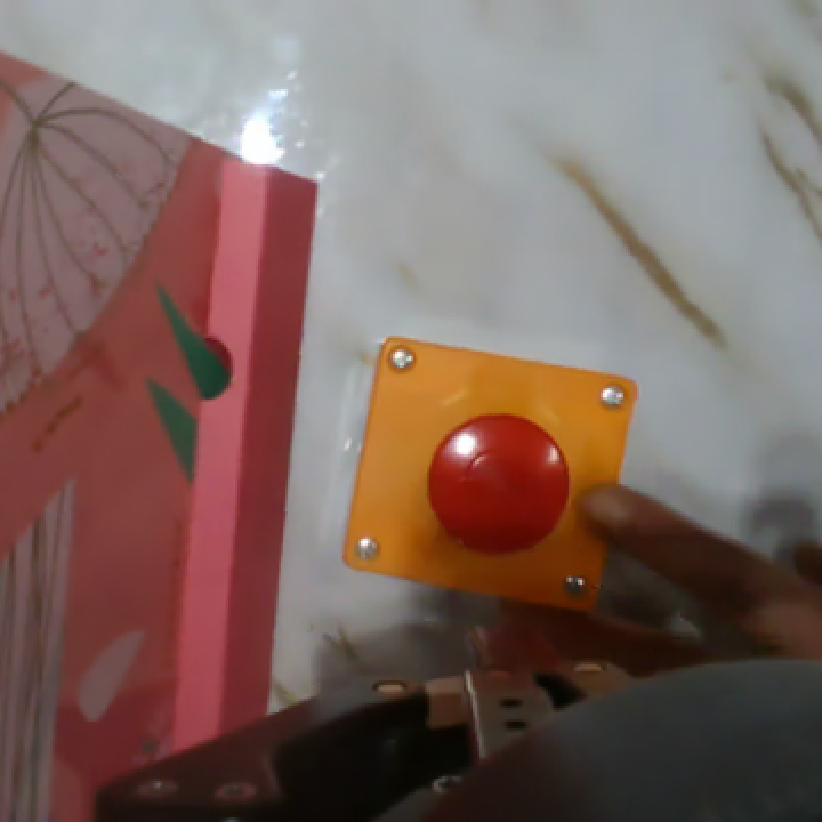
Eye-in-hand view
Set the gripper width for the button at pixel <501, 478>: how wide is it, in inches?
Best guess: 1.9 in.

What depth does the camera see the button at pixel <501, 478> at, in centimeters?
I'd say 35.7 cm.

